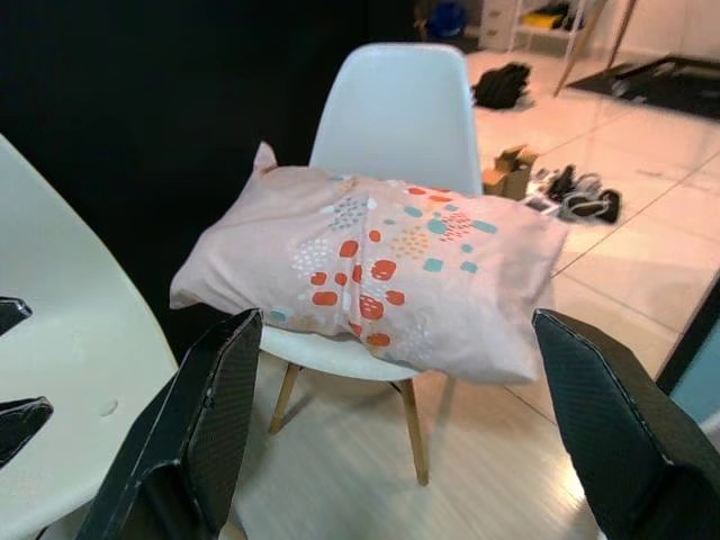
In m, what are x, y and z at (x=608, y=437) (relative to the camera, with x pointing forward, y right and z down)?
(0.080, 0.044, 0.031)

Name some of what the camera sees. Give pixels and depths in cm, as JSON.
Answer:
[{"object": "pillow", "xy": [371, 270], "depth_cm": 65.7}]

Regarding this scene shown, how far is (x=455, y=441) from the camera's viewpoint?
1.029 m

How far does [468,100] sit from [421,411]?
70.2 cm

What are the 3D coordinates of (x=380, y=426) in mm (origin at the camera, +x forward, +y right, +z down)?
(1053, 48, 378)

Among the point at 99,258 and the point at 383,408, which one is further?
the point at 383,408

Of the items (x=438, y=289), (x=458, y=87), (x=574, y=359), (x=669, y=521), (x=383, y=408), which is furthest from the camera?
(x=383, y=408)

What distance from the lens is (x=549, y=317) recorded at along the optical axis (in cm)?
10.6

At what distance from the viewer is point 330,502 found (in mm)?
918

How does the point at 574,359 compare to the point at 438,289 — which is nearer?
the point at 574,359

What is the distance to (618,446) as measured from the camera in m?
0.077

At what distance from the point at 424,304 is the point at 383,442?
531mm

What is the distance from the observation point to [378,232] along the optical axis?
67.5 cm

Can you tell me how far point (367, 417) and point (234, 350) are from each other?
103.9cm

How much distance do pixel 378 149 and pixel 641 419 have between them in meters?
0.875

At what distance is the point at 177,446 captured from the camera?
6.9 cm

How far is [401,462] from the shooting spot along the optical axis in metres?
0.985

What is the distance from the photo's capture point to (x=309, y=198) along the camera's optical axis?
71.2 cm
